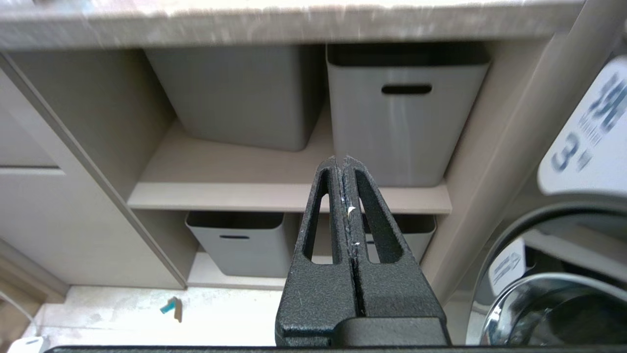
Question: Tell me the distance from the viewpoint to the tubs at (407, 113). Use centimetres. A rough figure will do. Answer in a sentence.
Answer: The estimated depth of the tubs at (407, 113) from the camera is 54 centimeters.

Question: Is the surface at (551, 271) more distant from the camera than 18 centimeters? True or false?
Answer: true

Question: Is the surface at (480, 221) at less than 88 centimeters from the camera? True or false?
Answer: true

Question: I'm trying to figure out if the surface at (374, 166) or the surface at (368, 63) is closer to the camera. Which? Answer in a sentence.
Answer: Out of the surface at (374, 166) and the surface at (368, 63), closest to the camera is the surface at (368, 63).

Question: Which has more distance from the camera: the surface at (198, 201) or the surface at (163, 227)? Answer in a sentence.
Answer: Comparing how far the surface at (163, 227) and the surface at (198, 201) are from the camera, the farther is the surface at (163, 227).

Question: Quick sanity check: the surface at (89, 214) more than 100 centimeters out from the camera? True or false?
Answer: false

